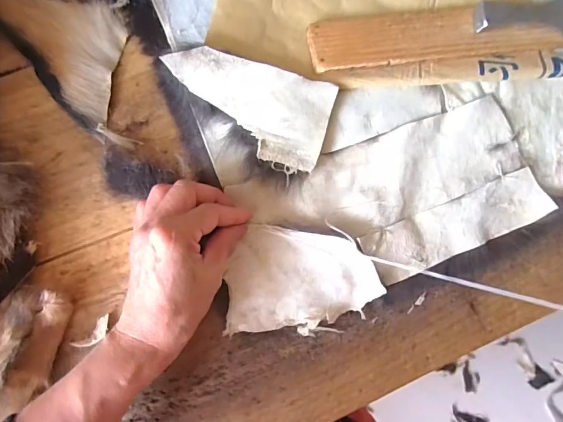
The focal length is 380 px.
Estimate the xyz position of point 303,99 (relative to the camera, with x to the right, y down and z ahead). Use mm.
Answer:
(18, -96, 335)

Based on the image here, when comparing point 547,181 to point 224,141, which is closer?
point 224,141

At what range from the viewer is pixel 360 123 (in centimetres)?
34.7

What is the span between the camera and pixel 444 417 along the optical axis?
118.1 centimetres

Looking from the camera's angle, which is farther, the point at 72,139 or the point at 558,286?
the point at 558,286

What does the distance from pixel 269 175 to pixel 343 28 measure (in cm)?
14.8

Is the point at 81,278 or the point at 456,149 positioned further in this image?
the point at 456,149

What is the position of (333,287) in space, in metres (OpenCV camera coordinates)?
(0.043, 0.065, 0.332)

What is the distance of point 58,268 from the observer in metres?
0.308

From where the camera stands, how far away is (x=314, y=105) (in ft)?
1.103

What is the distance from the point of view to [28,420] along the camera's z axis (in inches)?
8.74

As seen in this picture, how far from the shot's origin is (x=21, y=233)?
28.6 centimetres

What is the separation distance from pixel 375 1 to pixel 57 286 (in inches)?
14.90

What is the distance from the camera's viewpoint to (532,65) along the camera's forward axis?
14.62 inches

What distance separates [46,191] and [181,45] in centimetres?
17.4

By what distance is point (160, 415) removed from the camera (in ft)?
1.008

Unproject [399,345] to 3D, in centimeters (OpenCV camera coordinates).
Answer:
(9.9, 11.5, 33.7)

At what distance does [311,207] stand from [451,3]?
238 millimetres

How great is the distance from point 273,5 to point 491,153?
0.783 ft

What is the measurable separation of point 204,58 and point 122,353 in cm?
23.1

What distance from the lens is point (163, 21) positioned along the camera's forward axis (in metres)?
0.336
